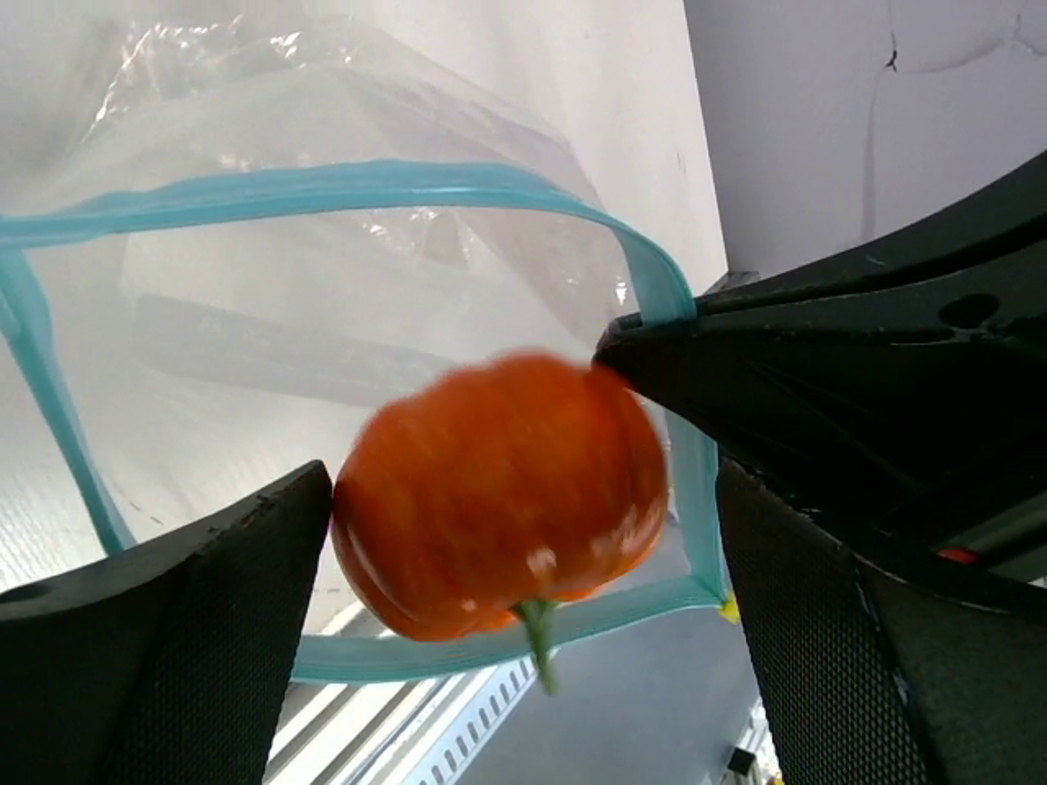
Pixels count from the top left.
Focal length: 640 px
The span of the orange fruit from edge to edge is 2.1 in.
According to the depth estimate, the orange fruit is 4.9 in from the camera.
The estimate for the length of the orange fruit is 3.0 in.
